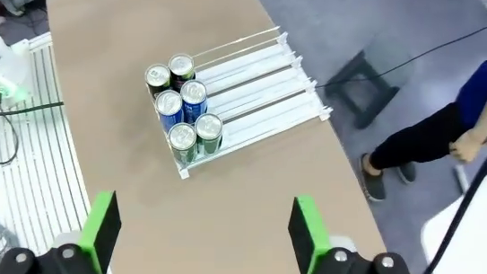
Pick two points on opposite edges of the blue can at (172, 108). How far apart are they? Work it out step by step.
True span ≈ 4.5 cm
Edge pixels: (160, 113), (182, 105)
Apparent span = sqrt((182 - 160)^2 + (113 - 105)^2) = 23 px
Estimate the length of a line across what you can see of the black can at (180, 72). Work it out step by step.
True span ≈ 4.8 cm
Edge pixels: (170, 74), (193, 70)
Apparent span = sqrt((193 - 170)^2 + (74 - 70)^2) = 23 px
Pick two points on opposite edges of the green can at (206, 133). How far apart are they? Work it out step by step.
True span ≈ 4.7 cm
Edge pixels: (196, 133), (221, 133)
Apparent span = 221 - 196 = 25 px
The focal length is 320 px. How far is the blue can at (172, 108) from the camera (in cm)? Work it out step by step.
Depth = focal length * true span / apparent span = 320 * 4.5 / 23 = 62.6 cm
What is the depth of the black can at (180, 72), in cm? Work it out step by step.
Depth = focal length * true span / apparent span = 320 * 4.8 / 23 = 66.8 cm
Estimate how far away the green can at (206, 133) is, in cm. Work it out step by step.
Depth = focal length * true span / apparent span = 320 * 4.7 / 25 = 60.2 cm
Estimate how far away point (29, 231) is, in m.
0.785
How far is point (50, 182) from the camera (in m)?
0.838
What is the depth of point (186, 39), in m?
0.841
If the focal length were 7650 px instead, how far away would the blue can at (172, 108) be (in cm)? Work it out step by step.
Depth = focal length * true span / apparent span = 7650 * 4.5 / 23 = 1496.7 cm
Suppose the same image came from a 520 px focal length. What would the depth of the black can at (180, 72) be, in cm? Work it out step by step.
Depth = focal length * true span / apparent span = 520 * 4.8 / 23 = 108.5 cm
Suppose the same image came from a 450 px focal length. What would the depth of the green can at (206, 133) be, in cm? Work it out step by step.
Depth = focal length * true span / apparent span = 450 * 4.7 / 25 = 84.6 cm
